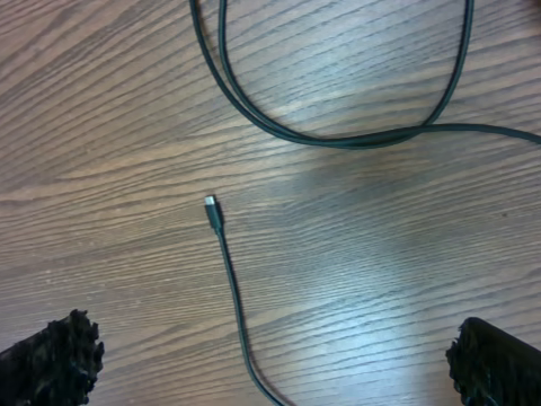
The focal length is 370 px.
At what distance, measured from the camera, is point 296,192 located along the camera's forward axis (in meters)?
0.285

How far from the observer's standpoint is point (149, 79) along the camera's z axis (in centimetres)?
28.6

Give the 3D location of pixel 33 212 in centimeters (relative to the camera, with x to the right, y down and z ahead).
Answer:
(-22.3, 0.9, 34.9)

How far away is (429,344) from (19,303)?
0.405 metres

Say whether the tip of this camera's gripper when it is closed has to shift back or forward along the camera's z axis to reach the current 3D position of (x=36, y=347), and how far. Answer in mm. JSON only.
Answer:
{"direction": "back", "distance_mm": 21}

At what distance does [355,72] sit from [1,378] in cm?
24.6

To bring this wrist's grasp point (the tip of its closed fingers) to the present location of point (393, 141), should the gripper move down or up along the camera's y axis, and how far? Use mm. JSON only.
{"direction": "up", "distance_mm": 78}

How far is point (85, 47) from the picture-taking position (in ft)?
0.954

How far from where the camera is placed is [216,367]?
0.354 metres

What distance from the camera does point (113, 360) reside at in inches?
15.05

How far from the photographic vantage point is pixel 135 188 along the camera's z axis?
1.041ft

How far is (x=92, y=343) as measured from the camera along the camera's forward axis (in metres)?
0.094

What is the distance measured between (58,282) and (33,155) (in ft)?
0.418

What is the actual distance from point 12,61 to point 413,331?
401mm

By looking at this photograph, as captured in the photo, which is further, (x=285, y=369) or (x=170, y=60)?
(x=285, y=369)

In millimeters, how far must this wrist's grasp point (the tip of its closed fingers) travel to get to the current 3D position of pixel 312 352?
253

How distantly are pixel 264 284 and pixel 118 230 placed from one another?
0.140 metres

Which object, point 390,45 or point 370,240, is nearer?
point 390,45

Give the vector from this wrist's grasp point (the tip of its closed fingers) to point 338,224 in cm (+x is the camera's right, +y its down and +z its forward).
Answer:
(5.1, -1.7, 19.1)

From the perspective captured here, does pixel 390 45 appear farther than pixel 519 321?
No

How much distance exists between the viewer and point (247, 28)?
0.259 meters

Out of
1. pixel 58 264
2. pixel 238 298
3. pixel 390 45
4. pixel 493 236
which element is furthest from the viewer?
pixel 58 264

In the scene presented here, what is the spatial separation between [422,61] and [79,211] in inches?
12.17

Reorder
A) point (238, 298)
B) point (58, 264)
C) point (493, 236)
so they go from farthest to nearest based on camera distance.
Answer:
point (58, 264) > point (238, 298) > point (493, 236)

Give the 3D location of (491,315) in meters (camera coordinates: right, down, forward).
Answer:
(0.174, 0.088, 0.279)

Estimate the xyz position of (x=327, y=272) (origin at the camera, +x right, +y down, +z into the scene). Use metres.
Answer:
(0.047, 0.057, 0.300)

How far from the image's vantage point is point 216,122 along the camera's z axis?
0.284 metres
